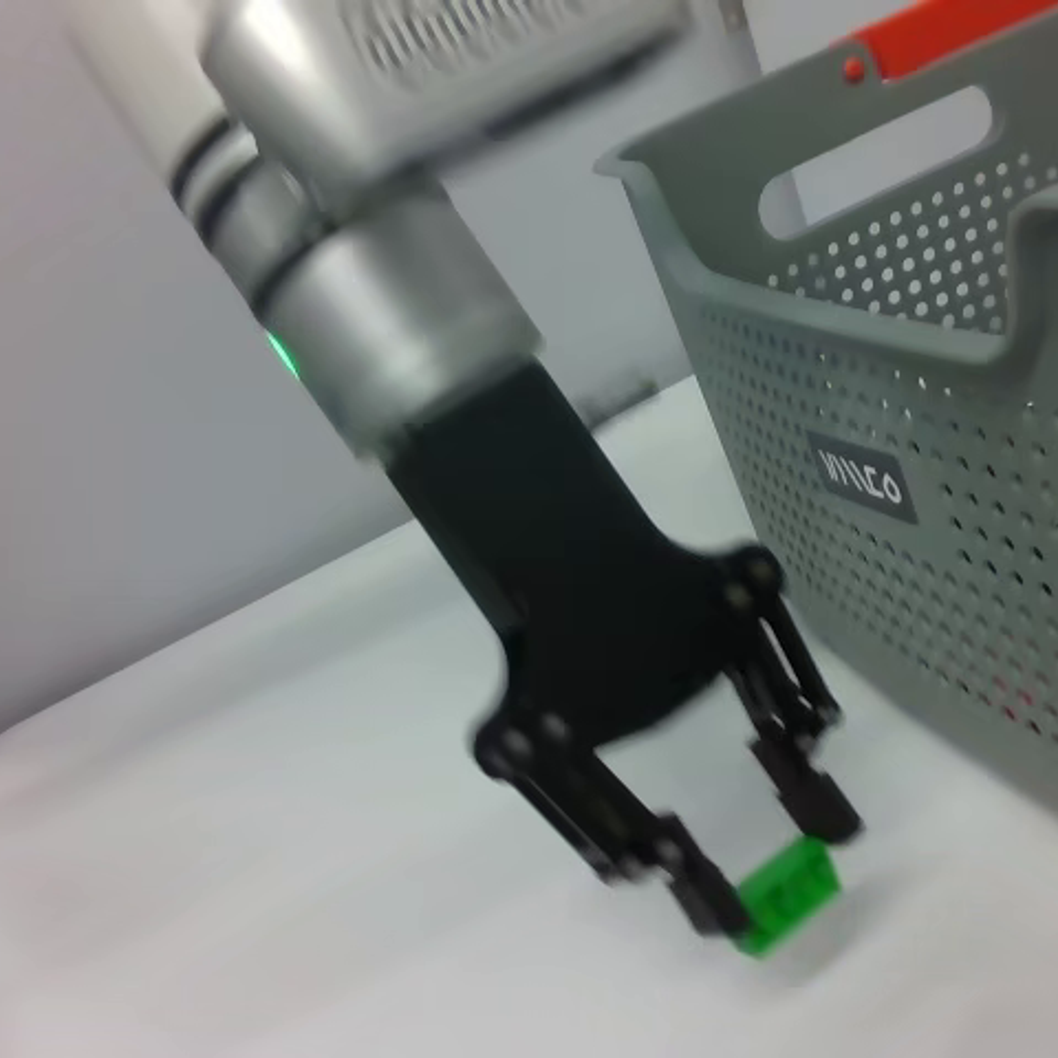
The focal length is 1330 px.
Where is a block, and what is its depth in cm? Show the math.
Pixel: (785, 893)
Endpoints: (759, 869), (802, 922)
Apparent size = √((802 - 759)² + (922 - 869)²) = 68 px
Physical size ≈ 1.9 cm
Depth = focal length × physical size / apparent size = 1330 × 1.9 / 68 = 37.2 cm
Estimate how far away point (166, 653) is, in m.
0.800
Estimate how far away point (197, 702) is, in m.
0.715
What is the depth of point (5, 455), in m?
0.786
